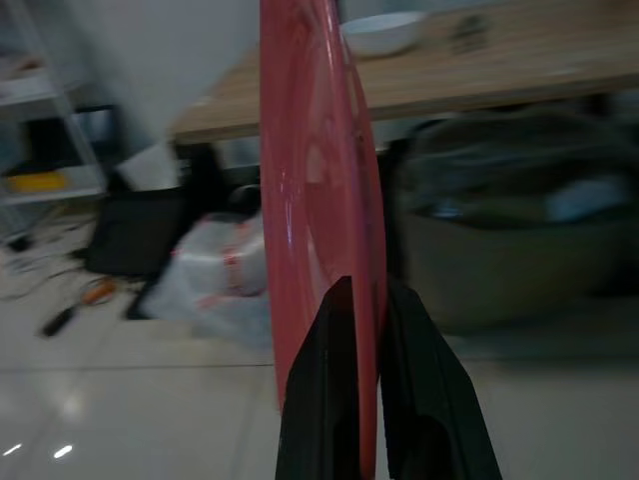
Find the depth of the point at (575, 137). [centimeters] Maybe 83.7 centimeters.
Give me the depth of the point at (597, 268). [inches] About 31.9 inches.
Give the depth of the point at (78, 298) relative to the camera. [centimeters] Maybe 132.0 centimeters.
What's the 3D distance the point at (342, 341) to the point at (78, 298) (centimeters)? Around 149.1 centimeters, point to point.
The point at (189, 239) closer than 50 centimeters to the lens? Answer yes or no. No.
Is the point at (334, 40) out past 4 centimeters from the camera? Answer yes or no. Yes.
